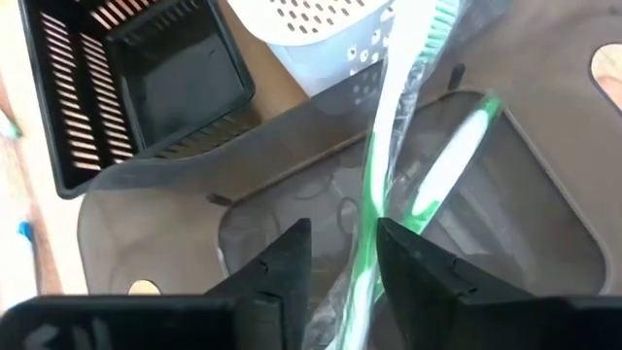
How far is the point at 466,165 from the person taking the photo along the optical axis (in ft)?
0.527

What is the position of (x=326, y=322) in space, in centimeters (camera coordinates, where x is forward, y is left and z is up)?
(15.2, -0.7, -7.1)

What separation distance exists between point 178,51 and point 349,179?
15.4 centimetres

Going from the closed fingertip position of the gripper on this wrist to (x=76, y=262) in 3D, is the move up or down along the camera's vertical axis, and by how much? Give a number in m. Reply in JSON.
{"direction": "down", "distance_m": 0.039}

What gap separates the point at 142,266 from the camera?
0.128 m

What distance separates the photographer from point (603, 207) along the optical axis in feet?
0.460

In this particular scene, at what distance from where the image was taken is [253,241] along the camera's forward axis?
179mm

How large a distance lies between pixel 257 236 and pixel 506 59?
169 millimetres

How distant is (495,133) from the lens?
161 mm

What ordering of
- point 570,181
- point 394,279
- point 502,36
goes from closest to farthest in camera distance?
point 394,279, point 570,181, point 502,36

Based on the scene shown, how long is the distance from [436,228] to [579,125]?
86mm

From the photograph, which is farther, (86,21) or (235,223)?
(86,21)

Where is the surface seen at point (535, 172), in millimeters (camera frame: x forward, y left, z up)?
(153, -109, 2)

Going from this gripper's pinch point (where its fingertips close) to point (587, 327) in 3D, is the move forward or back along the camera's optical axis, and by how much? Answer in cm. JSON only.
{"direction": "back", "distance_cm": 7.5}

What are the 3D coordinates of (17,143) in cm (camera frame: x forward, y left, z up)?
(24.1, 23.0, 2.5)

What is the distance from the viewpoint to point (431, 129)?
0.169 m

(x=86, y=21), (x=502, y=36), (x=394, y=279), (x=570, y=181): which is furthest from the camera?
(x=86, y=21)

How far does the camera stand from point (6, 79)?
0.850ft

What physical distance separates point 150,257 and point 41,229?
149 millimetres

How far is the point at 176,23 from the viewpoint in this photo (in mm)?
227

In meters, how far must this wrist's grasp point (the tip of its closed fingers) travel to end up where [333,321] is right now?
0.066

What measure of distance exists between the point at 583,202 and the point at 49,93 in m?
0.280

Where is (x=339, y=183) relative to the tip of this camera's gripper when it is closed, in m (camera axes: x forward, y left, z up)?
(0.065, -0.004, 0.015)

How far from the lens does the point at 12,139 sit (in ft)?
0.797

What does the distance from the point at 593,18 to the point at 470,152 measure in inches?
4.00

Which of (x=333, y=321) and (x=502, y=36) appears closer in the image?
(x=333, y=321)
